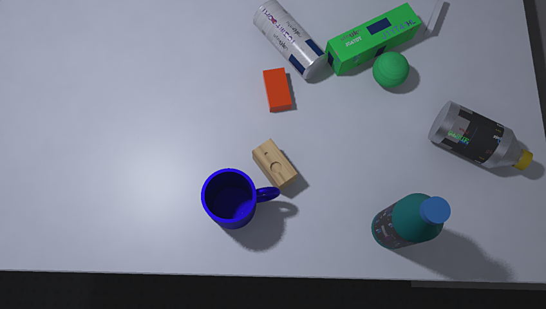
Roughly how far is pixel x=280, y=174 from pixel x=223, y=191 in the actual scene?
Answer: about 9.6 cm
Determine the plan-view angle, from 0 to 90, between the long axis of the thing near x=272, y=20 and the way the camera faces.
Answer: about 44°
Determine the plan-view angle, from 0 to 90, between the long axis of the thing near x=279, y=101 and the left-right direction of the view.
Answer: about 80°
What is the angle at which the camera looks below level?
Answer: about 74°
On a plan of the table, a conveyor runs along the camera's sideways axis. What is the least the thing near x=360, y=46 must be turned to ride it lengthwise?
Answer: about 29°
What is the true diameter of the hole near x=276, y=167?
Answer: about 1.7 cm
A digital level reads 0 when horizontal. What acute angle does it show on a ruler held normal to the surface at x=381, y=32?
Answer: about 90°
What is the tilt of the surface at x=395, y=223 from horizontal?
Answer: about 88°
